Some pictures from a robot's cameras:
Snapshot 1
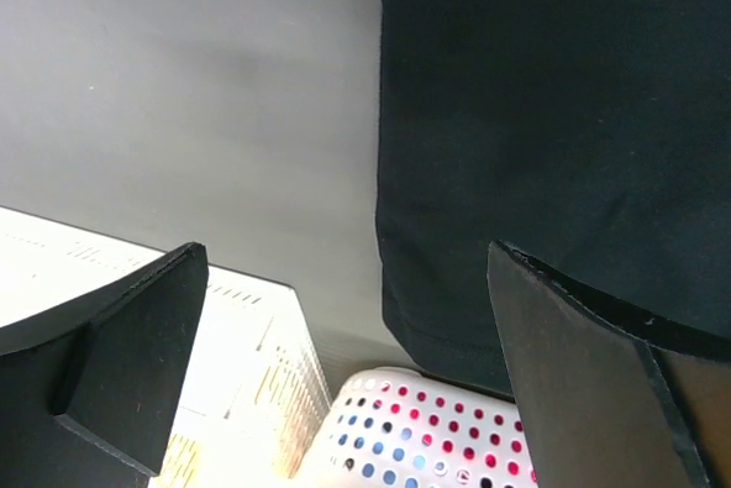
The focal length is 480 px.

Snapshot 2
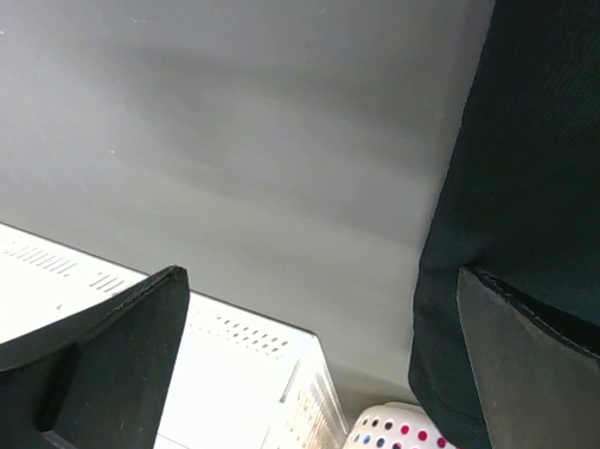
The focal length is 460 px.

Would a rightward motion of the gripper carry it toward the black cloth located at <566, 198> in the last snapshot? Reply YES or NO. YES.
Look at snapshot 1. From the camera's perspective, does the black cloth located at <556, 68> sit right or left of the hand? Right.
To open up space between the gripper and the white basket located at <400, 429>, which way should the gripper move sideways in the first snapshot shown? Left.
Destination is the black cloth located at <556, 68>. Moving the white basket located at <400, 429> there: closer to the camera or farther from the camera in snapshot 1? Closer.
